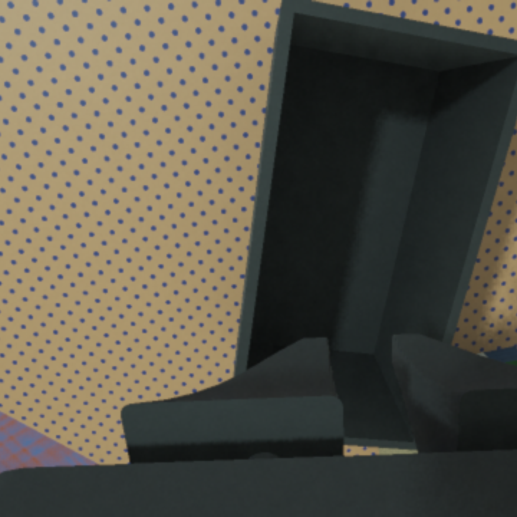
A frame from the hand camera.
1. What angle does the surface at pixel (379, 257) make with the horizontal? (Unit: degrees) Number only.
0
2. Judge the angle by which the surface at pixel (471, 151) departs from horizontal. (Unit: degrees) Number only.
90
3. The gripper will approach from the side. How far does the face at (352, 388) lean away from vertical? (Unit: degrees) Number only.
0
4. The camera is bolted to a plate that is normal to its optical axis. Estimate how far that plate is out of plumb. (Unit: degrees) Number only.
71
